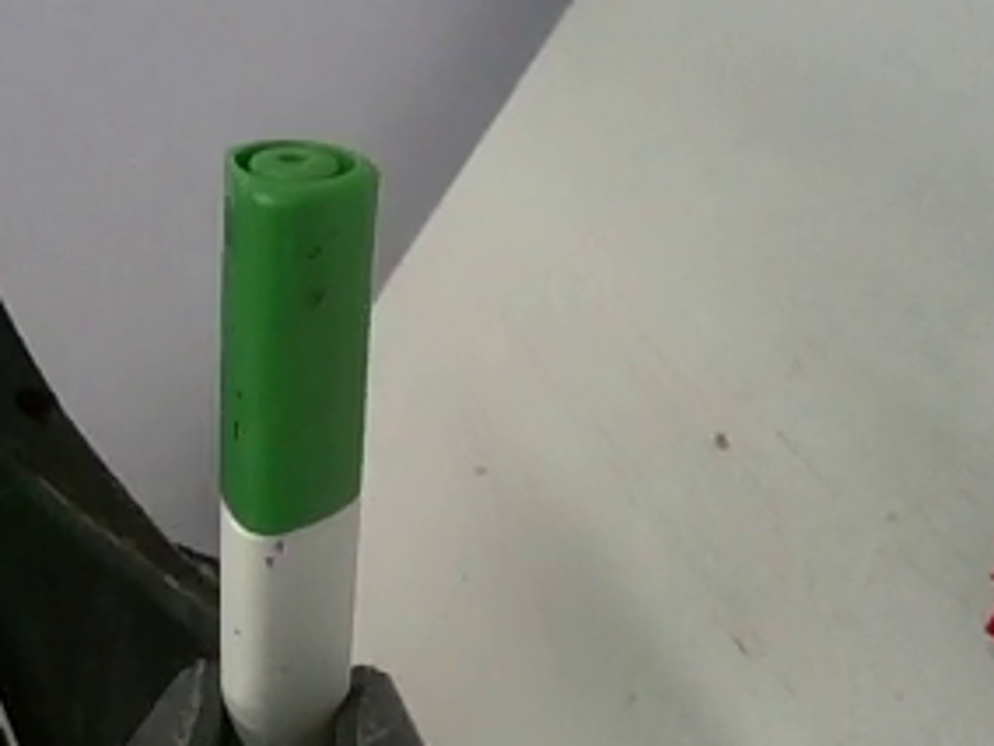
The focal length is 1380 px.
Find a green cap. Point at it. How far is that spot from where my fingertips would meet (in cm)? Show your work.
Where the fingertips would meet: pixel (289, 706), depth ~ 14.9 cm
Green cap: pixel (295, 197), depth ~ 10.0 cm
Ahead = object depth - fingertip depth = 10.0 - 14.9 = -4.9 cm
Right of the fingertips ~ 0.3 cm
Down from the fingertips ~ -4.3 cm
Straight-line distance = sqrt(ahead**2 + right**2 + down**2) = sqrt((-4.9)**2 + 0.3**2 + (-4.3)**2) = 6.5 cm
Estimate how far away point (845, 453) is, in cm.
36.1
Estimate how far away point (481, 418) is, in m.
0.522
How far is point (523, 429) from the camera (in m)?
0.494
